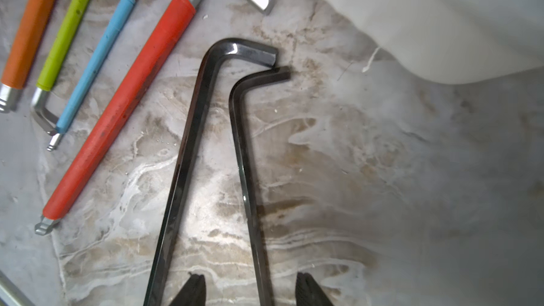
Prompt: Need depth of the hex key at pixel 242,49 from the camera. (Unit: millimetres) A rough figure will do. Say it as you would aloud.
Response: one hundred twenty-nine millimetres

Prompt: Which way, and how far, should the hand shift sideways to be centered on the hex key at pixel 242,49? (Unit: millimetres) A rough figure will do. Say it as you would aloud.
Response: left by seven millimetres

